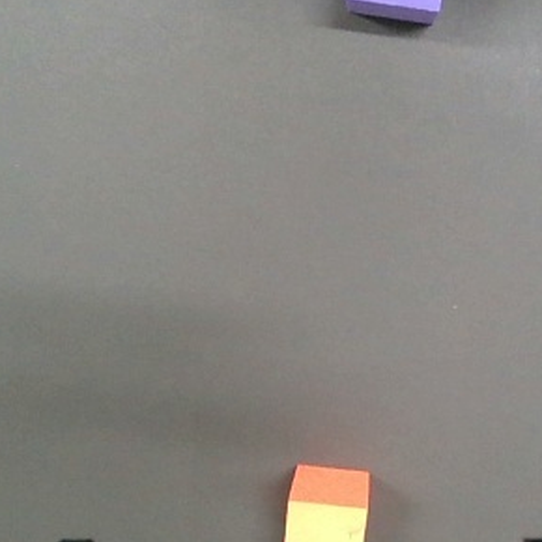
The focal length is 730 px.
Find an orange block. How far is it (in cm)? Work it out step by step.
Pixel: (328, 498)
Opposite edges: (286, 517), (364, 526)
Size in the image = √((364 − 286)² + (526 − 517)²) = 79 px
Real size ≈ 6.0 cm
Distance = focal length × real size / size in the image = 730 × 6.0 / 79 = 55.4 cm
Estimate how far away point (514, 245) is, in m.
0.545
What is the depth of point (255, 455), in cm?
59.7
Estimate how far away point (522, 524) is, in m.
0.600
